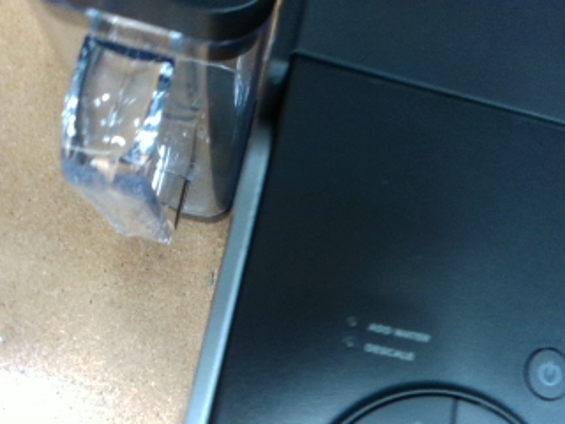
1. Tell me the distance from the viewpoint to pixel x=113, y=174. Measure in centimeters.
17.0 centimetres
2. Report the depth value at pixel x=76, y=366. Measure in centimeters.
40.0 centimetres
3. what's the real distance pixel x=131, y=285 to pixel x=16, y=52
Measure in centimeters.
21.0 centimetres
4. is pixel x=412, y=352 more distant from the lens than pixel x=16, y=52
(Y/N)
N
5. What's the distance from my viewpoint to pixel x=131, y=285 in centimeters?
41.7 centimetres
6. For this image, is the camera closer to pixel x=269, y=371 or not, when compared with pixel x=22, y=384? (Y/N)
Y
7. Estimate the real-world distance between pixel x=412, y=352 and pixel x=22, y=384. Measure in centimeters.
35.7 centimetres
